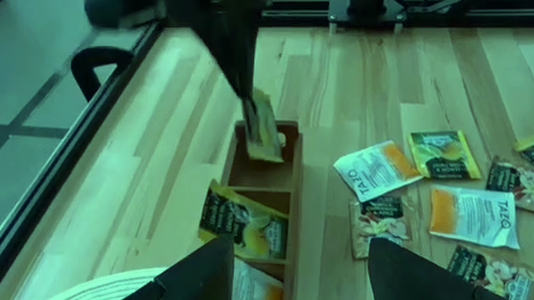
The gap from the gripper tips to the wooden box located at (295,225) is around 23.5 centimeters.
